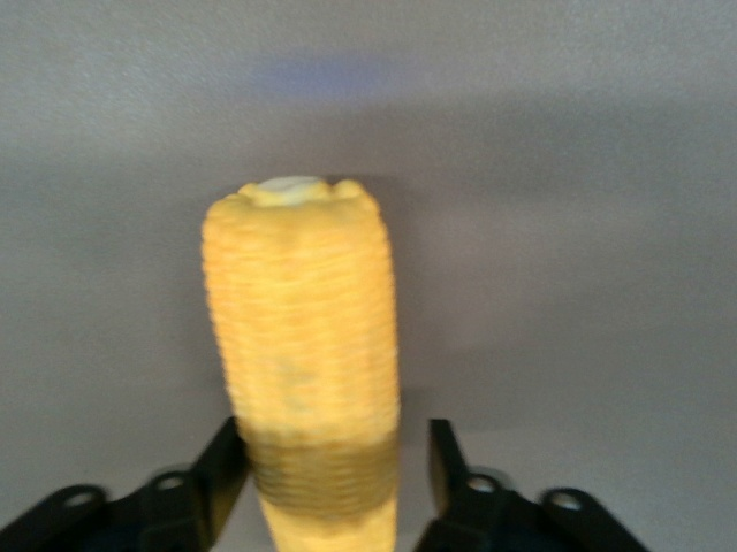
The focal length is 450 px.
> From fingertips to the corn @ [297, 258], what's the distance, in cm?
About 8.8 cm.
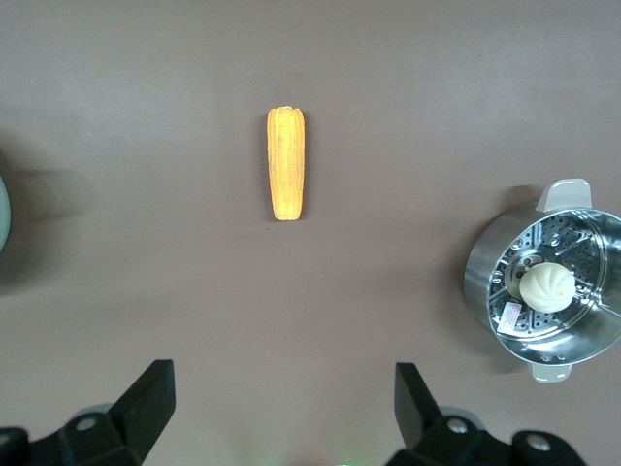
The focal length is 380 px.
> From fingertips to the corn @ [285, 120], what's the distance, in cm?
About 39.3 cm.
